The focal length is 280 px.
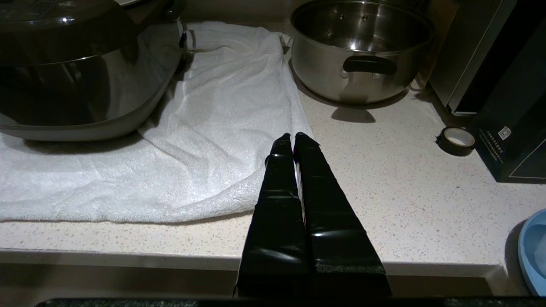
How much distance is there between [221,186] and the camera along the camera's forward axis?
0.370 metres

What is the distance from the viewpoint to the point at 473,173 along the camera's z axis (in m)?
0.405

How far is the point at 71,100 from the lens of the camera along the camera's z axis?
0.329 metres

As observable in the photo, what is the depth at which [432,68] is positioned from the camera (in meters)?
0.500

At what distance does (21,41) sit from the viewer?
0.282 meters

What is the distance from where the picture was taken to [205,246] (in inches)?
12.69

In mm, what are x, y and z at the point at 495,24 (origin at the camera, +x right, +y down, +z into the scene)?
(292, -173, 363)

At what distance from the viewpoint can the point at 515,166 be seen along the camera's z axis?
377 millimetres

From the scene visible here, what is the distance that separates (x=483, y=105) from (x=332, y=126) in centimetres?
22.9

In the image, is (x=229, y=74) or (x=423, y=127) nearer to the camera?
(x=423, y=127)

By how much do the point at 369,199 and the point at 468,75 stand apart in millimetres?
246

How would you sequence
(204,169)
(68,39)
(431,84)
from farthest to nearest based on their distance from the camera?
(431,84) > (204,169) > (68,39)

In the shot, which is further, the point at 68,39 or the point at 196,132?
the point at 196,132

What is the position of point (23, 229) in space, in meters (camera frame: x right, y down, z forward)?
(-0.305, 0.089, 0.336)

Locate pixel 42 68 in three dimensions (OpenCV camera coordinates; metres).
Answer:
(-0.253, -0.095, 0.300)

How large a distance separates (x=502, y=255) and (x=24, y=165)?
0.638m

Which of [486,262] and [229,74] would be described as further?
[229,74]

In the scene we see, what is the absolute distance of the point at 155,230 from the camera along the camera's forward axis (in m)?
0.333

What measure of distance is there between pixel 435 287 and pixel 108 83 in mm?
475

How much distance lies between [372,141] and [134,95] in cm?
35.6

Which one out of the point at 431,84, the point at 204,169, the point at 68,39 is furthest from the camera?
the point at 431,84

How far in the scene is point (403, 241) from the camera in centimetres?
33.1

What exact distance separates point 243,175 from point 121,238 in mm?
165
